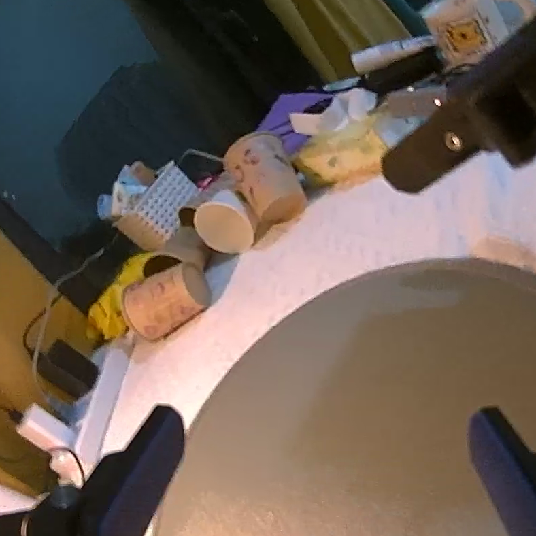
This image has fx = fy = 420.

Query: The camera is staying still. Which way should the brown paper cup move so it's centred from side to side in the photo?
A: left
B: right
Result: B
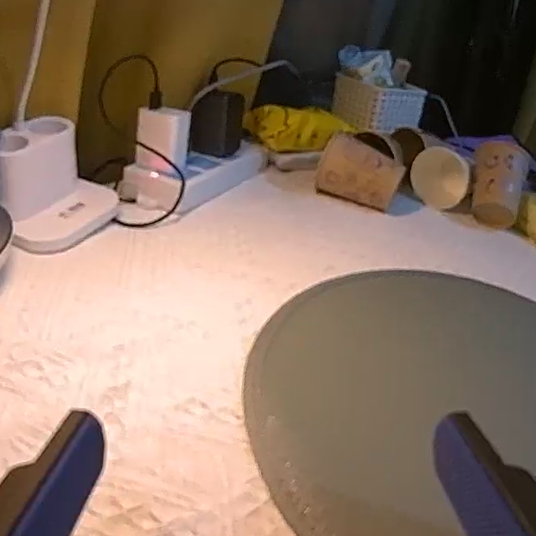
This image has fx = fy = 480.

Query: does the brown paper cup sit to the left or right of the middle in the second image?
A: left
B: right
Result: B
